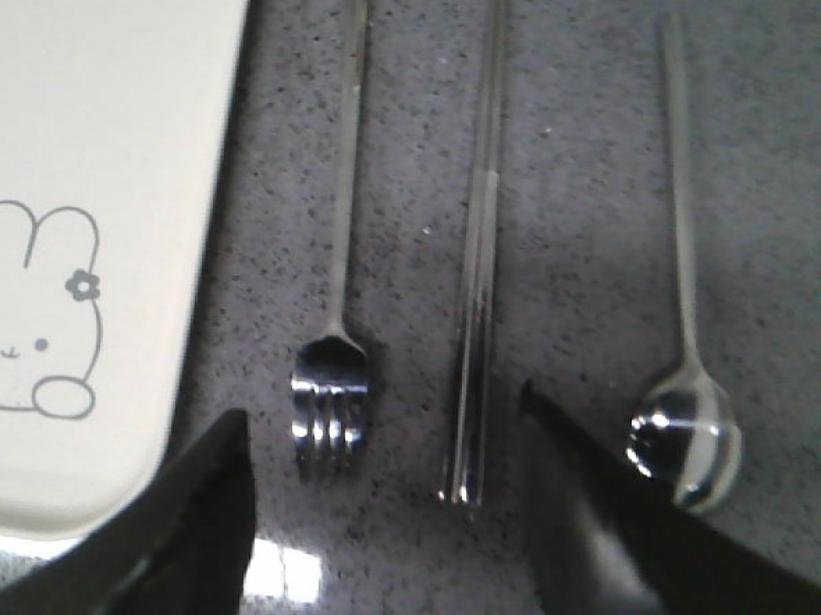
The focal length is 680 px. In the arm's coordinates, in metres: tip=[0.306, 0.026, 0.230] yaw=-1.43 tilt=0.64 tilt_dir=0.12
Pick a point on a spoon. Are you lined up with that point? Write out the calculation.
Spoon: at (683, 444)
Where the gripper would land, going straight down: (383, 456)
Gap right in the image ≈ 0.099 m
Gap up in the image ≈ 0.002 m
Image right, in the arm's axes = (cos(yaw), sin(yaw)) = (cos(-1.43), sin(-1.43)) = (0.140, -0.990)
Image up, in the arm's axes = (-sin(yaw), cos(yaw)) = (0.990, 0.140)
Move = gap right × image right + gap up × image up = 0.099 × (0.140, -0.990) + 0.002 × (0.990, 0.140) = (0.016, -0.098) m
New position = tip + move = (0.306, 0.026) + (0.016, -0.098) = (0.322, -0.072) m
Distance to move = √(0.016² + (-0.098)²) = 0.099 m
Lined up (within 0.02 m)? 0.099 ≥ 0.02, so no
